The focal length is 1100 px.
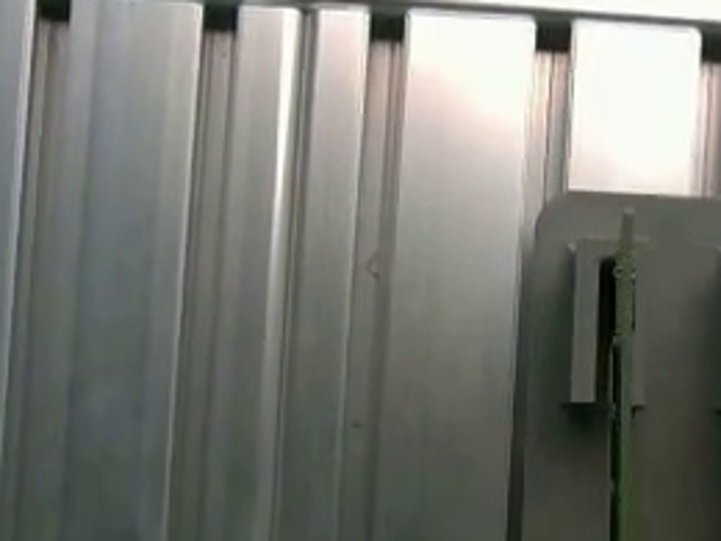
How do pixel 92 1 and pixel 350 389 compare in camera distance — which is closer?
pixel 350 389

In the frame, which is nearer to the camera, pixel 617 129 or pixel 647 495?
pixel 647 495

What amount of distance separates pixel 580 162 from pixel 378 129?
1.94 inches

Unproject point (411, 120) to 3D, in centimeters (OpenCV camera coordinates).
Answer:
(1.3, -3.5, 26.8)

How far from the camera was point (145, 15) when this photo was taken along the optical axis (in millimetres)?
282

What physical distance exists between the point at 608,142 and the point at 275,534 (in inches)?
4.78

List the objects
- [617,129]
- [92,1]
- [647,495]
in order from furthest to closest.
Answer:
[92,1] > [617,129] > [647,495]

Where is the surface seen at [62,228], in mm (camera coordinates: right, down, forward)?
(-69, -9, 277)

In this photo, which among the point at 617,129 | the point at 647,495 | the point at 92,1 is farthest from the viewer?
the point at 92,1

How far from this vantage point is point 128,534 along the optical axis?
0.264m

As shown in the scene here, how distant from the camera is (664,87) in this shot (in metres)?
0.260

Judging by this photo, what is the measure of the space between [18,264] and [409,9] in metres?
0.111

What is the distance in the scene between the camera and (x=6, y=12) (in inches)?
11.28

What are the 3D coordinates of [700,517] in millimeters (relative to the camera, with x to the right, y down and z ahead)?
(77, 56, 236)

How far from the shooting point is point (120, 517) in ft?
0.868

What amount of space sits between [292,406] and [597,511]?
76 mm

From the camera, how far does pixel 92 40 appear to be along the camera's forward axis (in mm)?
283

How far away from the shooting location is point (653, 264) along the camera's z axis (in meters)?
0.248

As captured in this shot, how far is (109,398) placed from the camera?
269 millimetres

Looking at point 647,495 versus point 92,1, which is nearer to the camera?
point 647,495

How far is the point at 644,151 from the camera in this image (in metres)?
0.258

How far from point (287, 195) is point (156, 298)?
0.039 m

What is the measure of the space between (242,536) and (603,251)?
10.8cm
